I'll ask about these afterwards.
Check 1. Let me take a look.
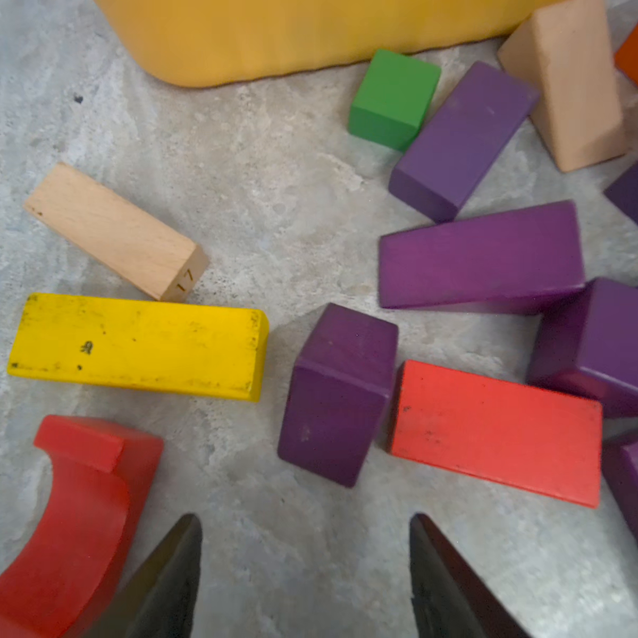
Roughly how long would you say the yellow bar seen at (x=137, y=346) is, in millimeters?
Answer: 91 mm
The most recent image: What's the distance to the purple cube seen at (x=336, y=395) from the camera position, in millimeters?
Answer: 107 mm
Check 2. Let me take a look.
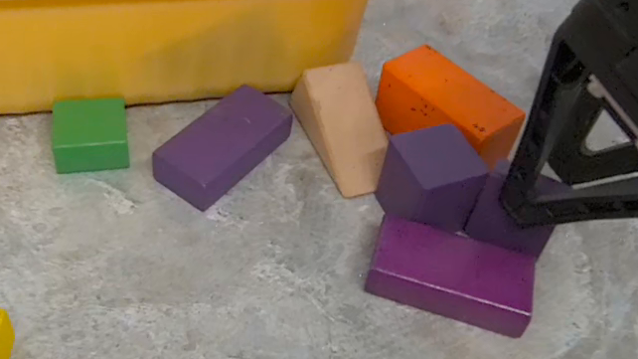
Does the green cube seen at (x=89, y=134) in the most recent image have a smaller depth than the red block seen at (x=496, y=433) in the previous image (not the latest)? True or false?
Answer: false
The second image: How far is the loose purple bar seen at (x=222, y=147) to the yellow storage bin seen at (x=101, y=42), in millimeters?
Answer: 65 mm
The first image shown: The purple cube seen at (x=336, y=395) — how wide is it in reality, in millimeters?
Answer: 30 mm
